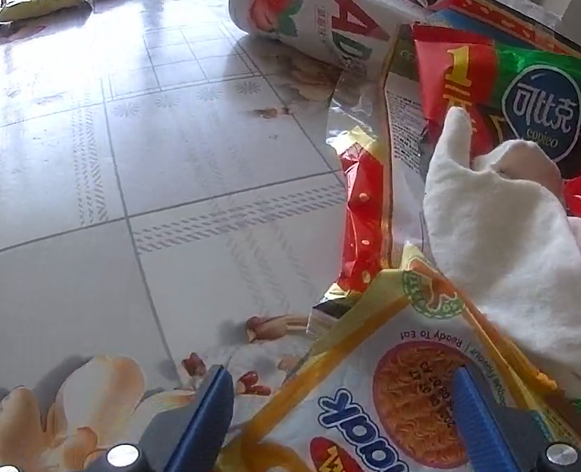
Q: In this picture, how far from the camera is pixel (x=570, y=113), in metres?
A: 0.198 metres
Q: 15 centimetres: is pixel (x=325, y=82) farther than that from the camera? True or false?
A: true
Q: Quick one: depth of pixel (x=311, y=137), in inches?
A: 8.8 inches
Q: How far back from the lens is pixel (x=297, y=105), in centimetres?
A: 24.1 centimetres
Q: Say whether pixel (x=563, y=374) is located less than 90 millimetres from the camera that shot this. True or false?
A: false
